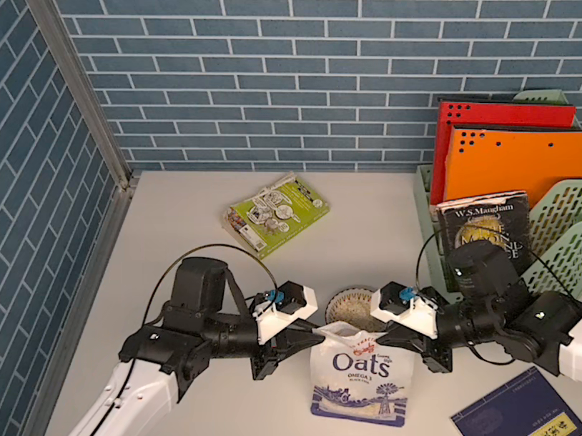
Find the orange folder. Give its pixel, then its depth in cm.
(479, 161), 90.4 cm
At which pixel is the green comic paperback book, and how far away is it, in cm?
(262, 220), 110.6 cm
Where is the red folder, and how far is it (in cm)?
(452, 115), 93.6 cm
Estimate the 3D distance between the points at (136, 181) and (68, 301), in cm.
31.7
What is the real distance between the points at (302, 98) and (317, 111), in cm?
4.2
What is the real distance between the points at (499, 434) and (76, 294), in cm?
85.4
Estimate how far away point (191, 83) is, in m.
1.081
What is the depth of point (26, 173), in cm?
90.3
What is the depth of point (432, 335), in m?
0.678
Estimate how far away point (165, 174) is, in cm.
124.9
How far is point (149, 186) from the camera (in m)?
1.216
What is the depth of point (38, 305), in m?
0.944
